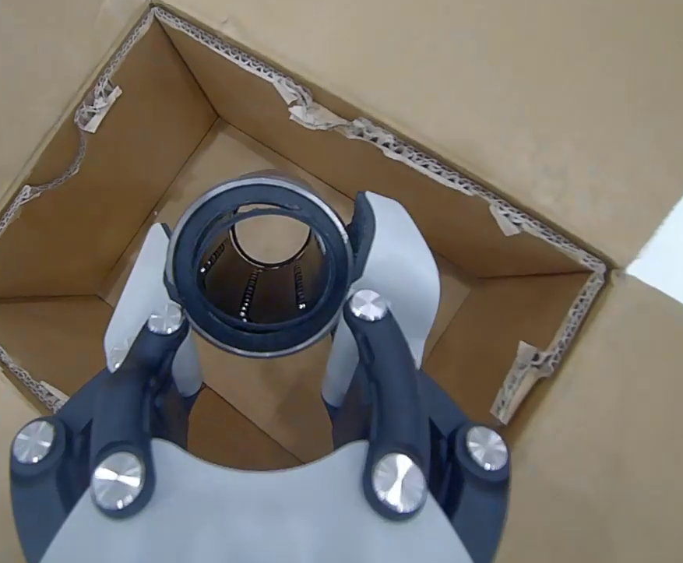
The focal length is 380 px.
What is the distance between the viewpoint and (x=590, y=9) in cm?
16.3

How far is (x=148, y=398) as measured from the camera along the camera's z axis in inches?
2.90

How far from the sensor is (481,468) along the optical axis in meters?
0.078

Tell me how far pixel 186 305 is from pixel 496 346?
0.674 feet

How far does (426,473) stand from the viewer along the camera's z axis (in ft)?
0.233

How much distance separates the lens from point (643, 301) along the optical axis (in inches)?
7.55

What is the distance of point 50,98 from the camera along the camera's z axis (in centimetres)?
17.5

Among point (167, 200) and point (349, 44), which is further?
point (167, 200)

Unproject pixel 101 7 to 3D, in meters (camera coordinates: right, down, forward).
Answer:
(-0.139, -0.160, 0.172)

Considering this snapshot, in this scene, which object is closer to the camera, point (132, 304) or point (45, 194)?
point (132, 304)

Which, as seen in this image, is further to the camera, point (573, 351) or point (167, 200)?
point (167, 200)

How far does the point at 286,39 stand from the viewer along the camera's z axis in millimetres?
182

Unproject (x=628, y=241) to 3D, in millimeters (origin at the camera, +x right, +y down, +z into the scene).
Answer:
(134, -19, 188)

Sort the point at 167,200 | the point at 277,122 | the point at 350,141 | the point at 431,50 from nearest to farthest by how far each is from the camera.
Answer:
1. the point at 431,50
2. the point at 350,141
3. the point at 277,122
4. the point at 167,200

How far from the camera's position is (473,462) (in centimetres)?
7.8

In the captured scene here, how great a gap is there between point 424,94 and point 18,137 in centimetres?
22.9

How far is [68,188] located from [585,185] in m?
0.300

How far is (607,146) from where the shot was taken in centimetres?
17.8

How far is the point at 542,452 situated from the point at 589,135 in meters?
0.148

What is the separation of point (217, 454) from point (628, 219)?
0.904ft

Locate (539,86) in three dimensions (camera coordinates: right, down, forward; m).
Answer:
(0.093, -0.091, 0.174)

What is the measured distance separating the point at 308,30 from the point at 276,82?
0.032 meters

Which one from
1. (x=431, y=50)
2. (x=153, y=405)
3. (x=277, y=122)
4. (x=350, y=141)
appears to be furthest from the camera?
(x=277, y=122)
